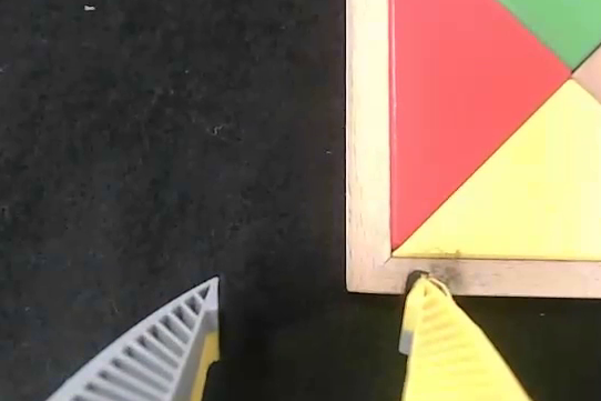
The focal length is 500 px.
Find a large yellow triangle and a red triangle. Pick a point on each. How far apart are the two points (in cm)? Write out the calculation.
Large yellow triangle: at (539, 200), depth ~ 13.2 cm
Red triangle: at (469, 73), depth ~ 13.5 cm
Difference in the image plane ~ 3.8 cm
Depth difference = 13.5 - 13.2 = 0.3 cm
Total distance = sqrt(difference in the image plane**2 + depth difference**2) = sqrt(3.8**2 + 0.3**2) = 3.8 cm
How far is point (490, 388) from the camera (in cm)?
8.7
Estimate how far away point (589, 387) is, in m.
0.130
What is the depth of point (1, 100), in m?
0.140
